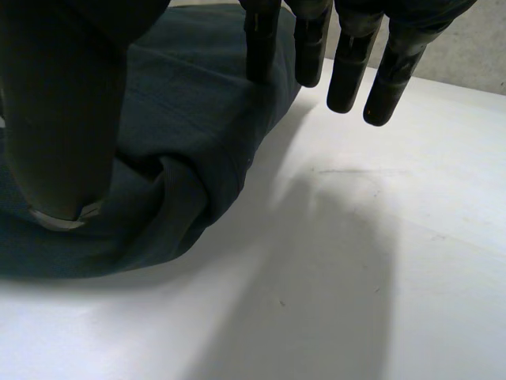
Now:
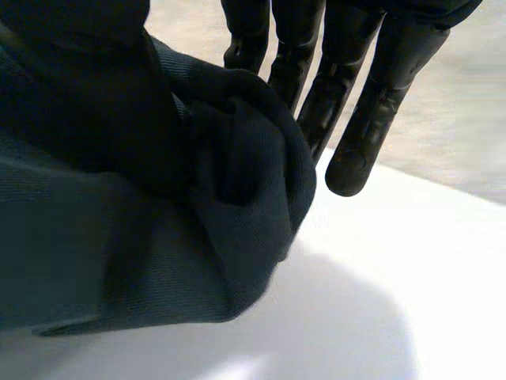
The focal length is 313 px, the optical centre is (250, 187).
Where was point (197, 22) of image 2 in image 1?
out of view
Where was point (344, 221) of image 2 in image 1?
[434, 114]
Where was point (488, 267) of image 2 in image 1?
out of view
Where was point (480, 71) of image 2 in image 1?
out of view
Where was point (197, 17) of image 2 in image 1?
out of view
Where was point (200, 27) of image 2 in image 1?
out of view
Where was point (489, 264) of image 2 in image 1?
out of view
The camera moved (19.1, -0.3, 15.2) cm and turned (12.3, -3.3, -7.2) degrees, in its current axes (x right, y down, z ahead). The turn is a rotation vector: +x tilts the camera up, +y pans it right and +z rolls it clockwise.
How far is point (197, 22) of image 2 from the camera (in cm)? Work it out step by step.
Same point in image 1: out of view, so can't triangulate
Estimated depth ≈ 61.7 cm
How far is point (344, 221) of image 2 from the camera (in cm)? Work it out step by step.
Same point in image 1: (434, 114)
Lens distortion: small
With the camera's turn undone = (434, 114) rotated by (-12.3, 3.3, 7.2) degrees = (459, 206)
Shift in x = 459 - 344 = 115 px
Pixels from centre = 459 - 250 = 209 px
Depth = (focal length × move right - pixels from centre × move ahead) / shift = (313 × 19.1 - 209 × 15.2) / 115 = (5978.3 - 3176.8) / 115 = 2801.5 / 115 = 24.4 cm
